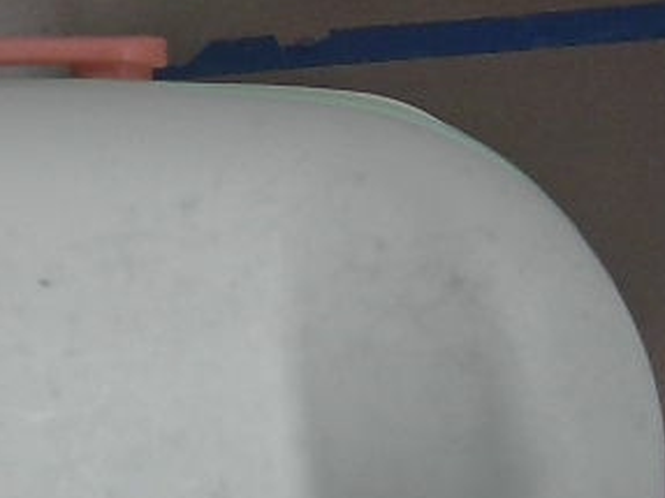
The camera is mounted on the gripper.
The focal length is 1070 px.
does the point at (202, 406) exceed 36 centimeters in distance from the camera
No.
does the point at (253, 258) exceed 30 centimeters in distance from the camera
No.
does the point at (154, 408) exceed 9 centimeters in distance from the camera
Yes.
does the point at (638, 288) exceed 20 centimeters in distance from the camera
Yes.
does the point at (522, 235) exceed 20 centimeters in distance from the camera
No.
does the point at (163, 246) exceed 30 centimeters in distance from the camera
No.
